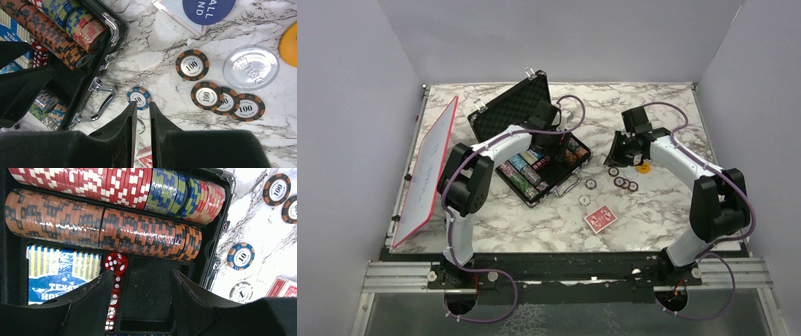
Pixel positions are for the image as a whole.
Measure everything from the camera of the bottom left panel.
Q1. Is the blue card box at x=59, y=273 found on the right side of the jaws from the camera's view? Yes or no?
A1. No

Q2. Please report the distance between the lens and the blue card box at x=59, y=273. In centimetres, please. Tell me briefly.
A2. About 14.8 cm from the camera.

